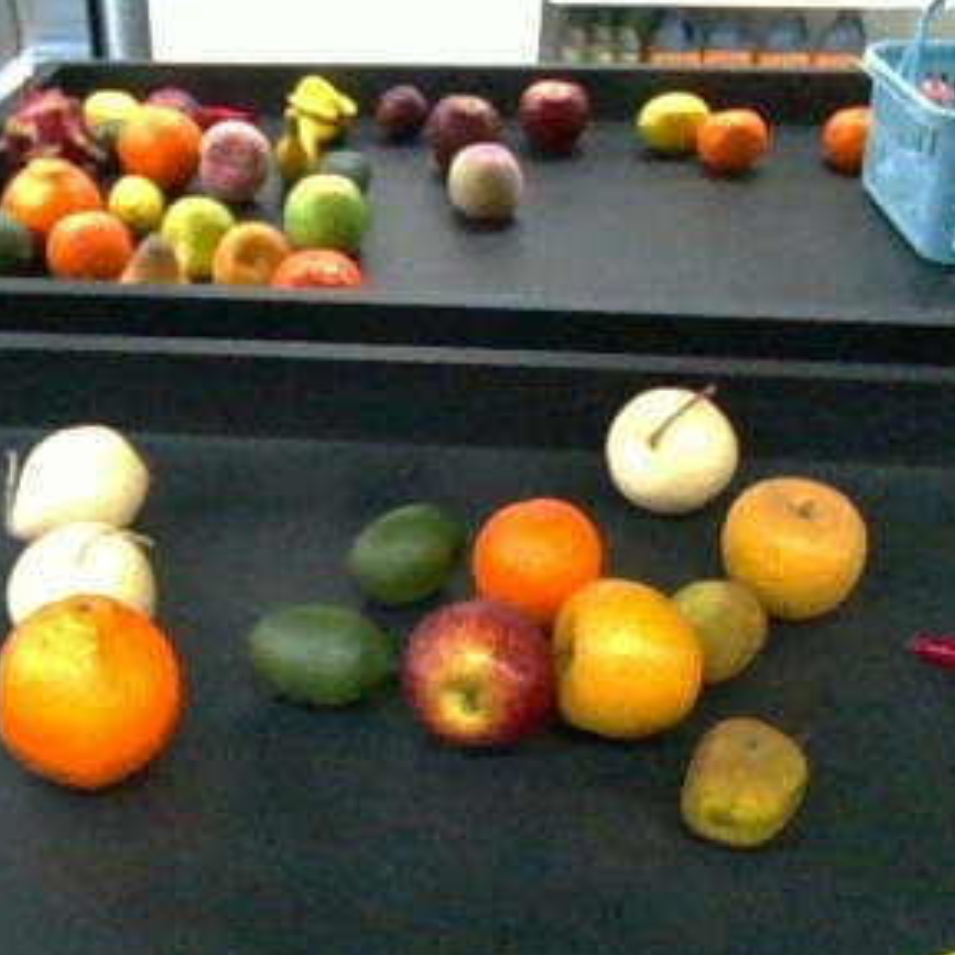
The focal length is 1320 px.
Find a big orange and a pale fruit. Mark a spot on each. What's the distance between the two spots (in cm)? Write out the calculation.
Big orange: pixel (629, 659), depth ≈ 68.9 cm
Pale fruit: pixel (672, 451), depth ≈ 88.6 cm
Gap across the image ≈ 13.3 cm
Depth gap = 88.6 - 68.9 = 19.7 cm
Total distance = √(gap across the image² + depth gap²) = √(13.3² + 19.7²) = 23.8 cm
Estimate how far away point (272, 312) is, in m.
1.073
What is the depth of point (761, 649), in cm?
78.8
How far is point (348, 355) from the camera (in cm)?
97.4
